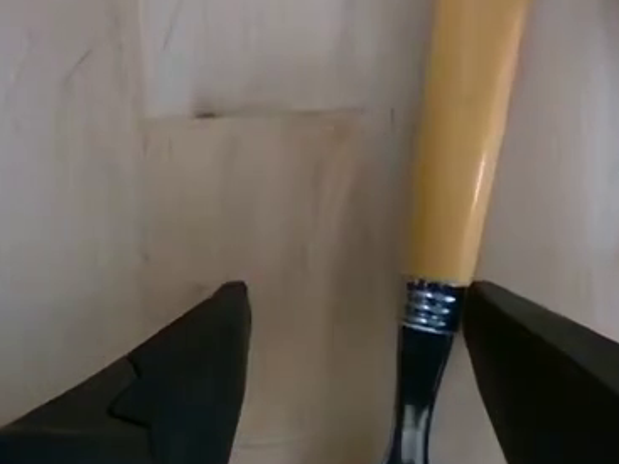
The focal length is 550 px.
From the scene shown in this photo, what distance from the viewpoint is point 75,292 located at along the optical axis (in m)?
0.101

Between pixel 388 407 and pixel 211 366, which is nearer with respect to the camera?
pixel 211 366

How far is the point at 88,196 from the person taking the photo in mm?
100

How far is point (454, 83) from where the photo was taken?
0.093 metres

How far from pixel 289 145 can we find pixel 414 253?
29 millimetres

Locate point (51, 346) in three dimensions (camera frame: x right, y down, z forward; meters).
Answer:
(-0.047, 0.021, 0.102)

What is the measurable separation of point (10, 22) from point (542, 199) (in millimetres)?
101

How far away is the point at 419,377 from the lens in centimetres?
9.5

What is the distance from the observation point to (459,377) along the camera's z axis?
0.101 meters

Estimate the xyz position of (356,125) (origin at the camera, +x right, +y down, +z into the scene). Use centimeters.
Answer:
(0.9, -1.9, 9.9)

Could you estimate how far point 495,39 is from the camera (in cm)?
9.2

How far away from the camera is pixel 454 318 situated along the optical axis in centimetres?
9.6

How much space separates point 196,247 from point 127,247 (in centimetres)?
1.3

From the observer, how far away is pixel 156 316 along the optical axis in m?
0.101

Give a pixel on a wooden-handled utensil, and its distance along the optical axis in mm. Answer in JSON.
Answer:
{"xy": [466, 139], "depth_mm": 92}

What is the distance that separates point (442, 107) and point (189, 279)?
54mm

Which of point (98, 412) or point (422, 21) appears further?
point (422, 21)
